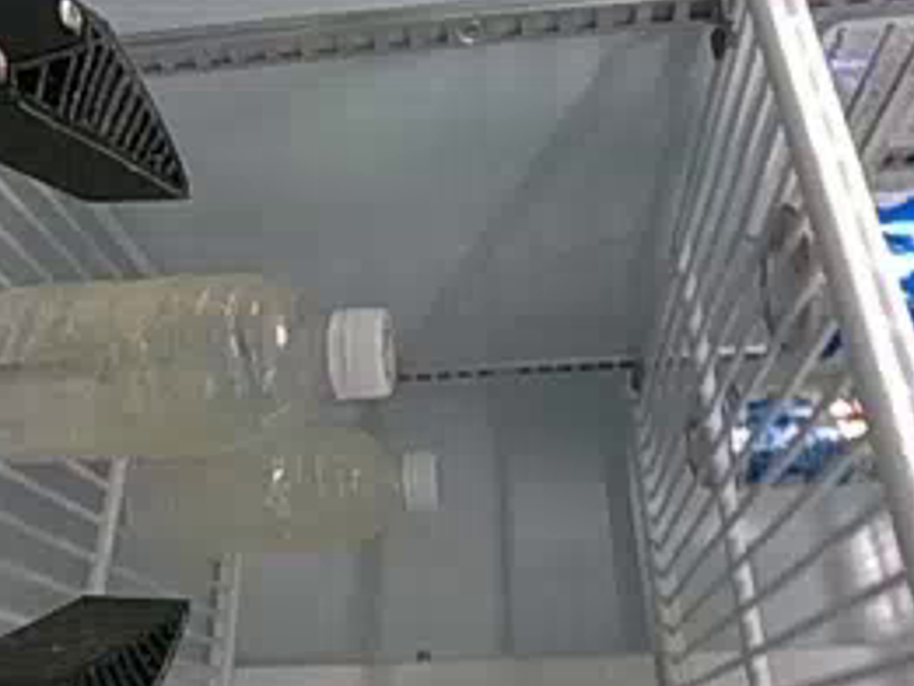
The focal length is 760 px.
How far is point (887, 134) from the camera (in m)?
0.34
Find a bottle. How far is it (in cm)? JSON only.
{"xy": [302, 495], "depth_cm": 36.8}
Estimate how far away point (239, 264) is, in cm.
42.4
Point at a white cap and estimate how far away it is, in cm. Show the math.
Pixel: (358, 327)
Edge pixels: (360, 309), (360, 397)
Apparent size = 397 - 309 = 88 px
True size ≈ 2.9 cm
Depth = focal length * true size / apparent size = 760 * 2.9 / 88 = 25.0 cm
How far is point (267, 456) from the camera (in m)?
0.37
